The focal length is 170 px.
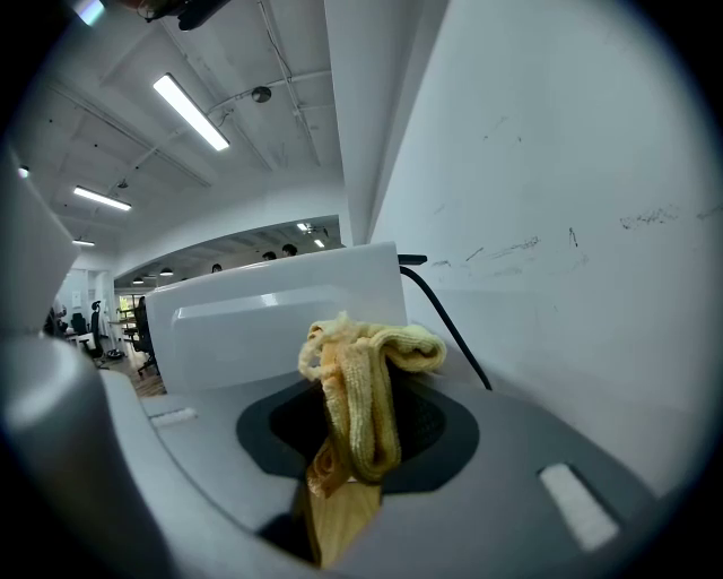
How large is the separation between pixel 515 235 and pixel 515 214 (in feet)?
0.072

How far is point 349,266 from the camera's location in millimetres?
126

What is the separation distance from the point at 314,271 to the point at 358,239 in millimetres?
1820

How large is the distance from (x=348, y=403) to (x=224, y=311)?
12.4 cm

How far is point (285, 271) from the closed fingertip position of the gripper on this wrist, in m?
0.082

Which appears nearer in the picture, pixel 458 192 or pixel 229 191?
pixel 458 192

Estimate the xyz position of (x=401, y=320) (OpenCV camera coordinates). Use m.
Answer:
(0.030, 0.028, 0.125)

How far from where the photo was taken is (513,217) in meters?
0.135

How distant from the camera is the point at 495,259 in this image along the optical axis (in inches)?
6.79

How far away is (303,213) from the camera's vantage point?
2613 millimetres

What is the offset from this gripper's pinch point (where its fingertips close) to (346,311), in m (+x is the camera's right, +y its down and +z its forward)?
(-0.004, -0.033, 0.016)

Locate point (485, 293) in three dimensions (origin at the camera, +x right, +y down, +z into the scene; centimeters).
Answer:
(16.2, 1.3, 19.7)

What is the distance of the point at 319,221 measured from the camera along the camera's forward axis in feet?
9.180

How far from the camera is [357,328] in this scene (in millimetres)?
95

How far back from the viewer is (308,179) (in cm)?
261.5

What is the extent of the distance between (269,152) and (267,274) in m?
3.304

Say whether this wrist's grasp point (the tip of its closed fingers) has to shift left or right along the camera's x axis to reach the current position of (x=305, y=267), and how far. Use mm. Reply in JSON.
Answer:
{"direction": "left", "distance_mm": 35}

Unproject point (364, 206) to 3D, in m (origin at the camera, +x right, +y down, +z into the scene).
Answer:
(0.018, -0.518, 1.090)

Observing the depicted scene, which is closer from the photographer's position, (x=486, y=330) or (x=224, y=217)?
(x=486, y=330)

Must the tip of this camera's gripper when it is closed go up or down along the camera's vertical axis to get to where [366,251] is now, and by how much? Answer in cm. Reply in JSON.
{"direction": "up", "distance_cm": 7.7}

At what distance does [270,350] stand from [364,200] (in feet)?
3.480

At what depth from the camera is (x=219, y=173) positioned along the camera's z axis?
95.13 inches

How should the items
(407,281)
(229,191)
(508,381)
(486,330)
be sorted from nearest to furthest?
(508,381)
(486,330)
(407,281)
(229,191)

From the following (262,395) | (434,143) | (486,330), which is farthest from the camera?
(434,143)

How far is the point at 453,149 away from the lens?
0.650ft

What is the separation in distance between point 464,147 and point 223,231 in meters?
3.737

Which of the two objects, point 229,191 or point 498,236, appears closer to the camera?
point 498,236
